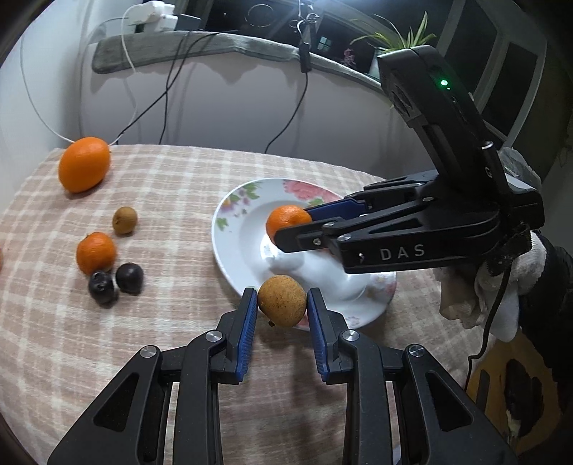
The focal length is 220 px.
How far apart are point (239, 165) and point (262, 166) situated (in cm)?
3.5

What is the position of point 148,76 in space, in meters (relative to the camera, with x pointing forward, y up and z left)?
(0.290, 0.324, 0.270)

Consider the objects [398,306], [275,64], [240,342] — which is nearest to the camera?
[240,342]

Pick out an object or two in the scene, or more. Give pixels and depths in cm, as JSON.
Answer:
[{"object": "pink checked cloth", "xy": [179, 179], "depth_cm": 24.9}, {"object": "small tan round fruit", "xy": [282, 300], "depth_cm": 11.2}]

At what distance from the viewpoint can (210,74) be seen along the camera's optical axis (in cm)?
33.2

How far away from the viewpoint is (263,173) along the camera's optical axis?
30.6 centimetres

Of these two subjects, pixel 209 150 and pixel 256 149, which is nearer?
pixel 209 150

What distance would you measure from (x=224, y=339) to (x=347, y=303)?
127 millimetres

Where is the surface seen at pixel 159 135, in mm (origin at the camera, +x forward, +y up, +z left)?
(404, 231, 277)

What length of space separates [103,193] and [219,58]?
33.0 cm

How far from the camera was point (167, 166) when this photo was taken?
10.13 inches

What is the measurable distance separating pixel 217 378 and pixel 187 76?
0.482m

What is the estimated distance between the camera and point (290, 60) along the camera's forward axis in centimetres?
33.3

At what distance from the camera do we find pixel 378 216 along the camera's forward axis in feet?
0.358

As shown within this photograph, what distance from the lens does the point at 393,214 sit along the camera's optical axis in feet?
0.344

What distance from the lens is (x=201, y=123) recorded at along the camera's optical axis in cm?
41.3

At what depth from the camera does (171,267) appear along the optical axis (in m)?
0.171

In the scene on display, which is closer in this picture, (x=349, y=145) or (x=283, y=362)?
(x=283, y=362)
